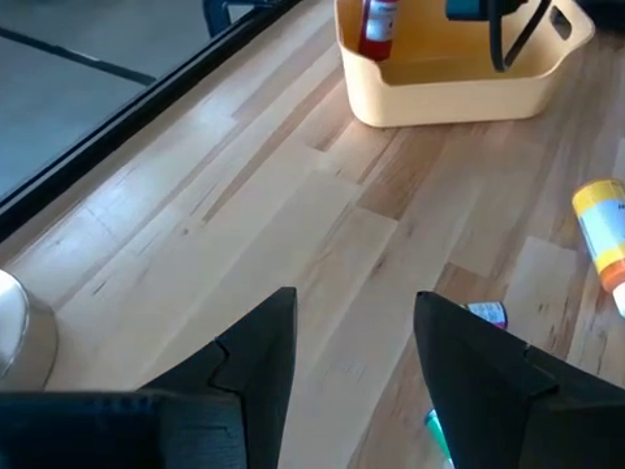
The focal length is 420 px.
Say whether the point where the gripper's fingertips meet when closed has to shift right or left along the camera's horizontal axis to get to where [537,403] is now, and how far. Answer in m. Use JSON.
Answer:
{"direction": "right", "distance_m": 0.017}

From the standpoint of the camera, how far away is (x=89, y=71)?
220.2 centimetres

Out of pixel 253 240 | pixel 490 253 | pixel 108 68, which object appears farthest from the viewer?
pixel 108 68

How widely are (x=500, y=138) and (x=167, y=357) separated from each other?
12.70 inches

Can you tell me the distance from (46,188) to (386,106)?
0.300 meters

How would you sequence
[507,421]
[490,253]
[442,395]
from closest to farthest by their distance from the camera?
[507,421] < [442,395] < [490,253]

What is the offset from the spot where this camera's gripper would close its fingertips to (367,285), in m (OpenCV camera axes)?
(0.025, 0.015, 0.179)

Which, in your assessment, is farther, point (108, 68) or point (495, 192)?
point (108, 68)

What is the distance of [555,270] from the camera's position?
28.2 cm

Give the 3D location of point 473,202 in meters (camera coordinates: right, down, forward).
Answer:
(0.126, -0.025, 0.327)

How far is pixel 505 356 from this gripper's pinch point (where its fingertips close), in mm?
45

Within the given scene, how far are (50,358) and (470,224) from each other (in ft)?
0.992

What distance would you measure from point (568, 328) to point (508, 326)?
3.6 cm

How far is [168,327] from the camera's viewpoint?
28.2 centimetres

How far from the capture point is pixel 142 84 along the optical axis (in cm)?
206.7

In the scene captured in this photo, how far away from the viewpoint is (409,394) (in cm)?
24.0

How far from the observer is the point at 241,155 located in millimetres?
386

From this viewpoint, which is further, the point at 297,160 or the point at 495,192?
the point at 297,160

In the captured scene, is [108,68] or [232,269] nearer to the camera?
[232,269]

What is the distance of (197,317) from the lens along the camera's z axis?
0.285 metres

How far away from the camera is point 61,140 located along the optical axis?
1848 mm

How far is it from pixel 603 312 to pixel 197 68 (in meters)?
0.439

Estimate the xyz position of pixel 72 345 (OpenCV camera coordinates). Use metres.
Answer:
(-0.158, 0.073, 0.280)

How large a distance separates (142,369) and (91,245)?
0.399 feet

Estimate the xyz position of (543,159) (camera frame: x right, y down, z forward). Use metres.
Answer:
(0.196, -0.063, 0.350)

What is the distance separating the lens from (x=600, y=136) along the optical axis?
36.0 centimetres

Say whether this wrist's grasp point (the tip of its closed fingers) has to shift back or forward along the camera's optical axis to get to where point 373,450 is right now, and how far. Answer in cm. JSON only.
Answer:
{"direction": "forward", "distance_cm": 11.4}
